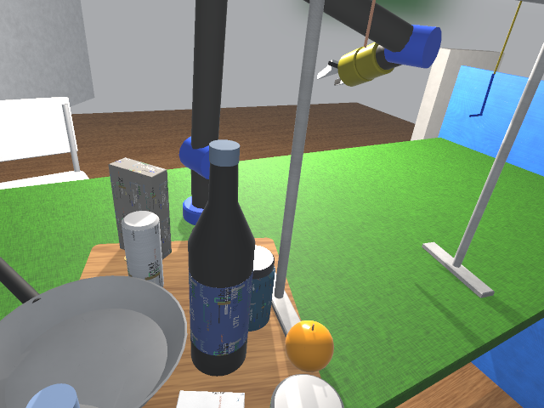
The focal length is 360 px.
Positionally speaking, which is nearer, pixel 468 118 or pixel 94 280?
pixel 94 280

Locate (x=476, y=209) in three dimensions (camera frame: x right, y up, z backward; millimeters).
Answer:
(369, -10, -642)

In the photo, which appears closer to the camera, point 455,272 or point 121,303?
point 121,303

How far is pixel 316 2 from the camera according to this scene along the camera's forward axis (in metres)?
0.378

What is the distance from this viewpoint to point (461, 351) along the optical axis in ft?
1.750

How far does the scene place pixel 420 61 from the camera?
2.125 feet

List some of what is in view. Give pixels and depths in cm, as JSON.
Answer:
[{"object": "bottle", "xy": [220, 269], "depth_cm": 37.7}, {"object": "box", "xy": [141, 195], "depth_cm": 59.0}, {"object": "can", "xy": [143, 246], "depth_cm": 52.1}]

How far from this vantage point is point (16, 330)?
464 mm

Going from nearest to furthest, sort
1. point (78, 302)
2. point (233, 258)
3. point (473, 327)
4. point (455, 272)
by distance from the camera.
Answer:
point (233, 258), point (78, 302), point (473, 327), point (455, 272)

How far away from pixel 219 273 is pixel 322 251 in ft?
1.259

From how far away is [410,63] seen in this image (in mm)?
666

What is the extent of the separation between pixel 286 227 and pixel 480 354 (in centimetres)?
36.9

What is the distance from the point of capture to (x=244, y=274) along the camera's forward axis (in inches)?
15.63

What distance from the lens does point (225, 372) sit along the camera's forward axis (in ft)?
1.512

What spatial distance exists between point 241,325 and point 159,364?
12.8cm

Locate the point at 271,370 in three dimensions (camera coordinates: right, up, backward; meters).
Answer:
(-0.001, -0.222, -0.476)

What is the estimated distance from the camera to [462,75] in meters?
1.429

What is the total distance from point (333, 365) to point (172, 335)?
22.5 centimetres
